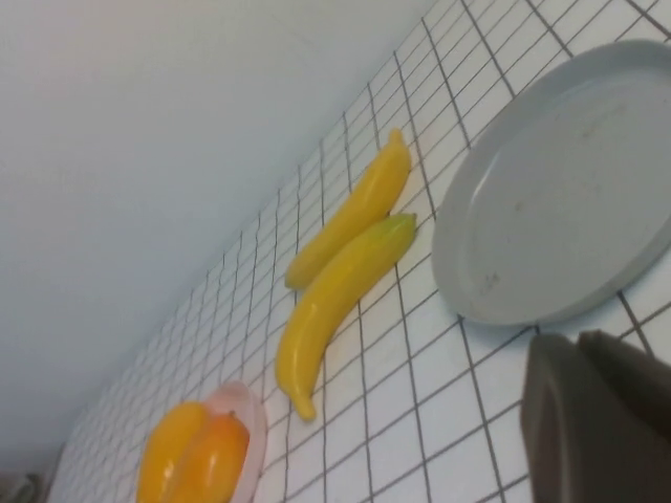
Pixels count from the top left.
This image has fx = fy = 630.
I need the actual distance from the grey plate at <556, 199> to the spot at <255, 482>, not the on-screen one.
Roughly 32.7cm.
Would you say the spot at <121, 82> or the grey plate at <556, 199> is farther from the camera?
The spot at <121, 82>.
For this image, determine the depth of the spot at <255, 482>.
Roughly 52.6cm.
Please tell me whether the spot at <284, 24> or the spot at <256, 461> is farther from the camera.
The spot at <284, 24>.
